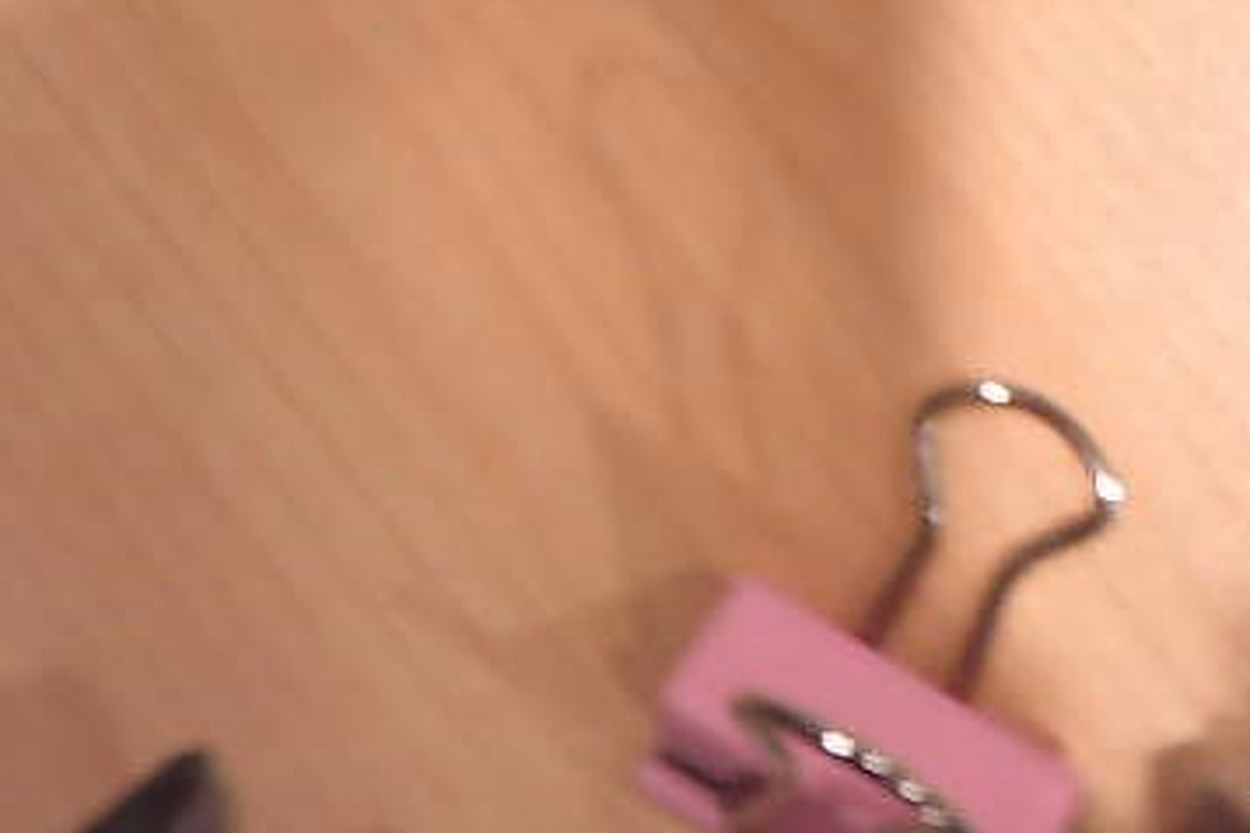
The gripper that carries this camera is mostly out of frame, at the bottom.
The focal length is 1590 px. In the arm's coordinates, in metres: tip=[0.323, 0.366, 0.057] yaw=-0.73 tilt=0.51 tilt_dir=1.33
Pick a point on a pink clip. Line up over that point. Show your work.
Pink clip: pixel (814, 750)
Where the gripper would land: (740, 746)
Error right in the image ≈ 0.005 m
Error up in the image ≈ 0.000 m
Image right, in the arm's axes = (cos(yaw), sin(yaw)) = (cos(-0.73), sin(-0.73)) = (0.745, -0.667)
Image up, in the arm's axes = (-sin(yaw), cos(yaw)) = (0.667, 0.745)
Move = error right · image right + error up · image up = 0.005 · (0.745, -0.667) + 0.000 · (0.667, 0.745) = (0.004, -0.003) m
New position = tip + move = (0.323, 0.366) + (0.004, -0.003) = (0.327, 0.363) m
Distance to move = √(0.004² + (-0.003)²) = 0.005 m
Lined up already (within 0.02 m)? 0.005 < 0.02, so yes
